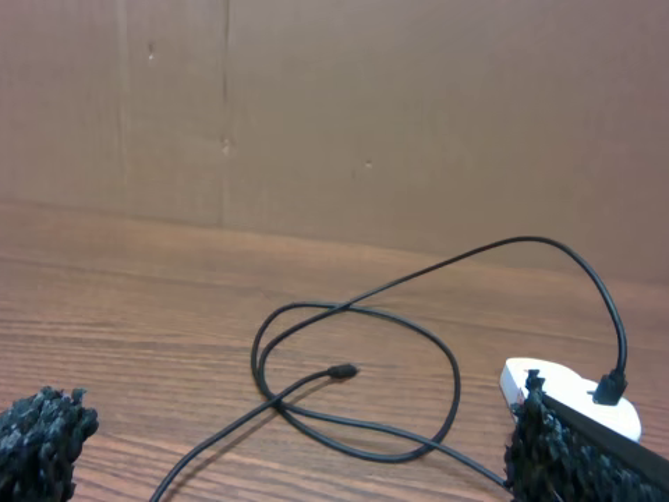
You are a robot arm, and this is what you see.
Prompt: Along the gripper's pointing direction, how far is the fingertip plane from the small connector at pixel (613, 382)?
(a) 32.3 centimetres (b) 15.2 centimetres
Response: (b) 15.2 centimetres

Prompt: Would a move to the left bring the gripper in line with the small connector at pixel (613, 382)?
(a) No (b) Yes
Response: (a) No

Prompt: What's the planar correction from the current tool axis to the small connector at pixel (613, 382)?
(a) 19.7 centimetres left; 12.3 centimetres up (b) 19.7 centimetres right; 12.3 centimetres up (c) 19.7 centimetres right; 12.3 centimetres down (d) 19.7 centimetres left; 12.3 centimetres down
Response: (c) 19.7 centimetres right; 12.3 centimetres down

